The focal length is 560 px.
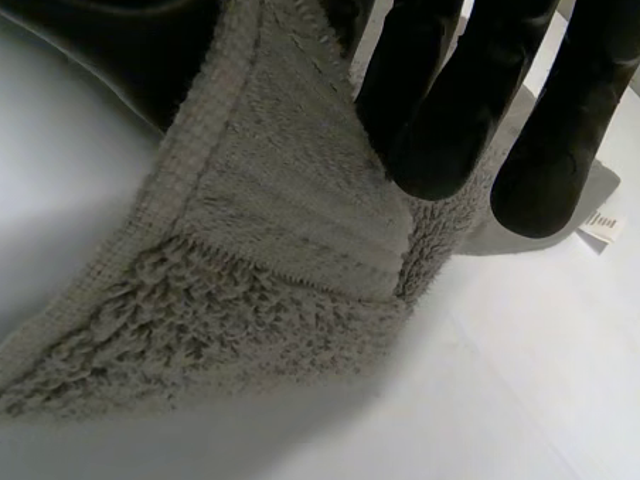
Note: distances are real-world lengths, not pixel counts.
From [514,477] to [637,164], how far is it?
0.366m

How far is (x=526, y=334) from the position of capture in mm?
224

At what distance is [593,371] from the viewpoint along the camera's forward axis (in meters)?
0.232

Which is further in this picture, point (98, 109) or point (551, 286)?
point (551, 286)

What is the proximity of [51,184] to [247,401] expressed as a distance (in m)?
0.079

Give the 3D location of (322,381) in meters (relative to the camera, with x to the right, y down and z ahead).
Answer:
(0.001, 0.041, 0.162)

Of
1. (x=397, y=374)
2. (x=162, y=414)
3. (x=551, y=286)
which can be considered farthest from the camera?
(x=551, y=286)

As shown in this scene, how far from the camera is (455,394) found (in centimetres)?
18.5

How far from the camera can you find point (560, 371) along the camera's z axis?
220mm

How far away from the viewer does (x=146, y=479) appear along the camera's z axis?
12.6 centimetres

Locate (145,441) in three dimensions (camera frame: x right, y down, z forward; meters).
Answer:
(-0.040, 0.046, 0.131)

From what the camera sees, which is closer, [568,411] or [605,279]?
[568,411]

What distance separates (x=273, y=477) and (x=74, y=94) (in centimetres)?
13.1

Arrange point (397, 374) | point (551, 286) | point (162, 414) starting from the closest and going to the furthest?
point (162, 414) → point (397, 374) → point (551, 286)

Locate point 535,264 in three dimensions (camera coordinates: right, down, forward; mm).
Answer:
(104, 12, 262)

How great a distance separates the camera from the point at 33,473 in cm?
11.8

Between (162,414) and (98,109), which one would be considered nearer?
(162,414)

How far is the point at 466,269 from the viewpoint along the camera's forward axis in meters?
0.230

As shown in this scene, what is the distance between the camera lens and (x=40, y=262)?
143mm

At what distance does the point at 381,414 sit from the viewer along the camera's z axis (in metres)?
0.166

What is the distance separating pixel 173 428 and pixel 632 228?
0.326 m

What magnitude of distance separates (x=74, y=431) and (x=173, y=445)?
2.2cm
